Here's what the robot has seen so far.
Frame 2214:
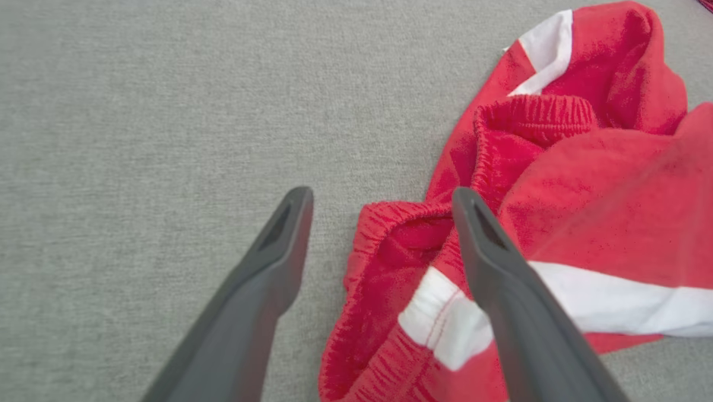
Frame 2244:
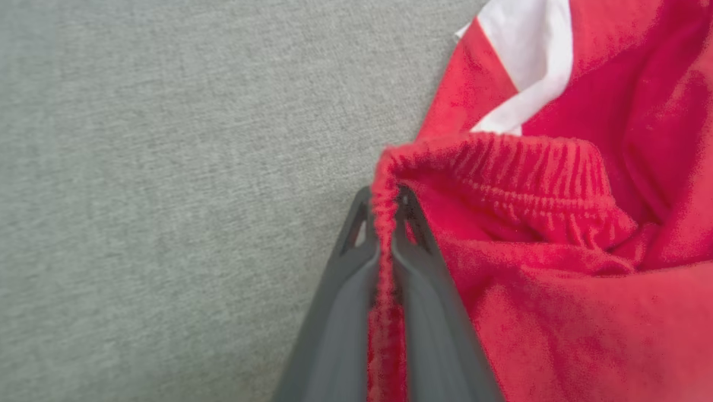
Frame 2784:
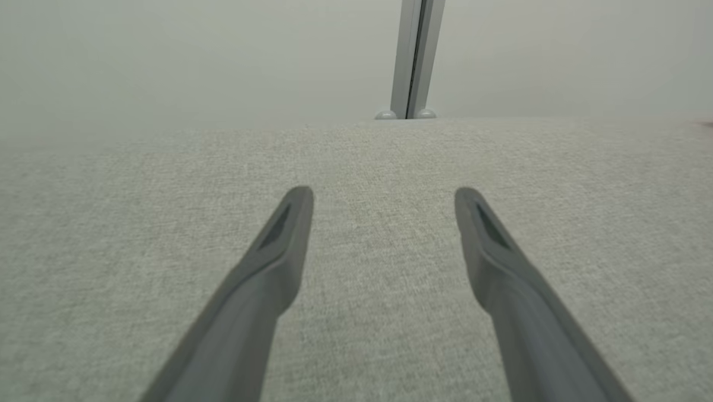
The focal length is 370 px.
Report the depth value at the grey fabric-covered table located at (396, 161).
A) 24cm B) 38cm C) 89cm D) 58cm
A
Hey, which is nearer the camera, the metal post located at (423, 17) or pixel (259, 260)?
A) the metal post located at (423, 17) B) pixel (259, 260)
B
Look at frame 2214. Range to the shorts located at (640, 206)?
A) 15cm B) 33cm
A
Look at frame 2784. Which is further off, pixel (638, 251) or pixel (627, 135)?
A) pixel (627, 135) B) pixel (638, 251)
A
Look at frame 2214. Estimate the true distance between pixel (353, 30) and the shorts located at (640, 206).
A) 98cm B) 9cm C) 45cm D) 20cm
D
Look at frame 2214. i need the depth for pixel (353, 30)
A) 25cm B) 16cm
A
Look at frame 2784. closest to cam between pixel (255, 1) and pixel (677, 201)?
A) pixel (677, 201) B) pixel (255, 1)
A
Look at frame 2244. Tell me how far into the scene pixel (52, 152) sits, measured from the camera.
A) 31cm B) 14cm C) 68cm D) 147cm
B
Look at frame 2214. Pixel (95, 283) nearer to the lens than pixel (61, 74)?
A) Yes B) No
A
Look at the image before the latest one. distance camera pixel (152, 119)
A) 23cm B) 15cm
B
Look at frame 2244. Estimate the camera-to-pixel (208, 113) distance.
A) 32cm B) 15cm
B
